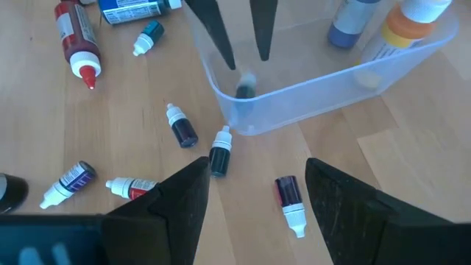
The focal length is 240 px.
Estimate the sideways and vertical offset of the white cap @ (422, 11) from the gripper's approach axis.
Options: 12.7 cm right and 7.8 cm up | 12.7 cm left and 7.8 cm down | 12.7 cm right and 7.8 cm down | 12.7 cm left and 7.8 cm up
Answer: 12.7 cm right and 7.8 cm up
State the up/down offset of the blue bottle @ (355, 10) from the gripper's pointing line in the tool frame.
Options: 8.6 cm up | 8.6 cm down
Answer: 8.6 cm up
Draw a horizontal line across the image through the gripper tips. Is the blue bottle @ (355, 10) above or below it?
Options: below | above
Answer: above
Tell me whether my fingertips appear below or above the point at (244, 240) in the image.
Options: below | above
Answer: above
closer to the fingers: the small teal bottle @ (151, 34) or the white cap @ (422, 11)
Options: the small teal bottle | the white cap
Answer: the white cap
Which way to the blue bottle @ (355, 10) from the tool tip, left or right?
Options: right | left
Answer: right
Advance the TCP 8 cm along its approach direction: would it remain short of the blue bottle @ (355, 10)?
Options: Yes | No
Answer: Yes
